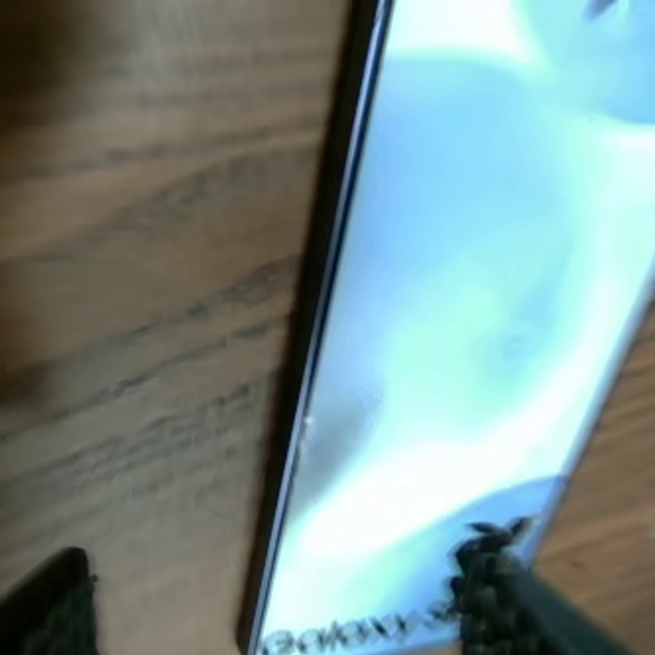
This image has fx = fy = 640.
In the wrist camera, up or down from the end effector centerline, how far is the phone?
I'd say 6.2cm up.
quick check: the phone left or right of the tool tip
Confirmed: right.
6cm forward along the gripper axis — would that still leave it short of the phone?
No
